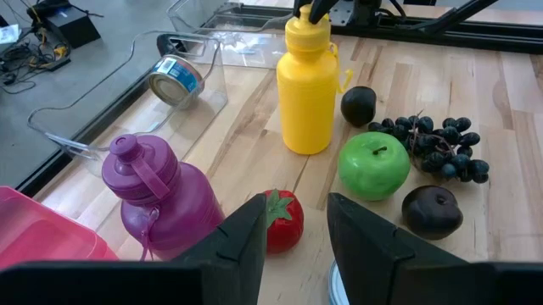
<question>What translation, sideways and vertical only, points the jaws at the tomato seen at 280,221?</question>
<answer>0.004 m left, 0.100 m down</answer>
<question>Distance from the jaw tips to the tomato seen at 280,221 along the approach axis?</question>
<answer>0.138 m</answer>
